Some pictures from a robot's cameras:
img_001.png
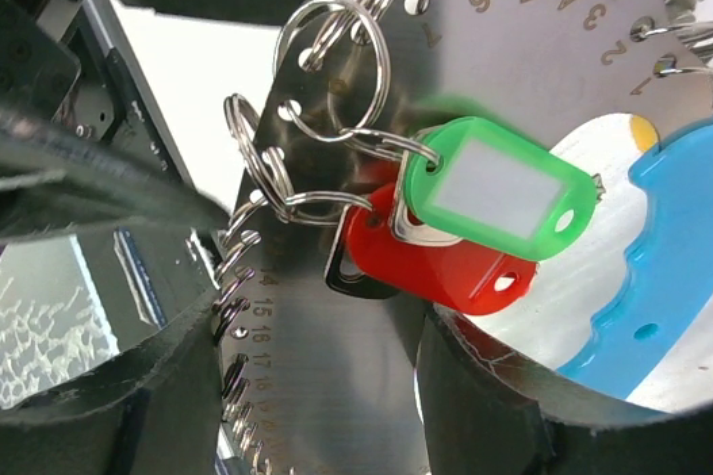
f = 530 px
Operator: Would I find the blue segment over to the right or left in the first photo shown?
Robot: right
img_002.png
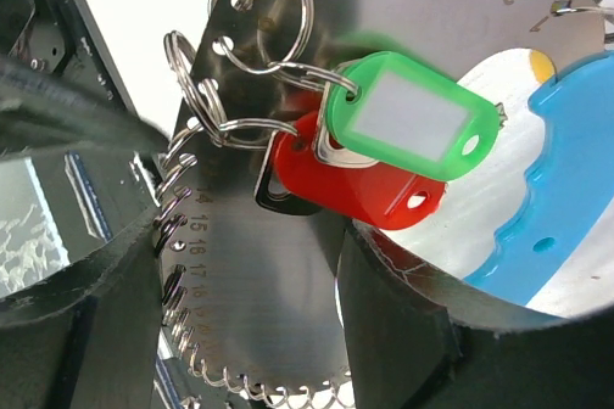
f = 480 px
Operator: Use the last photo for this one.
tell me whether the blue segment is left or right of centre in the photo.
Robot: right
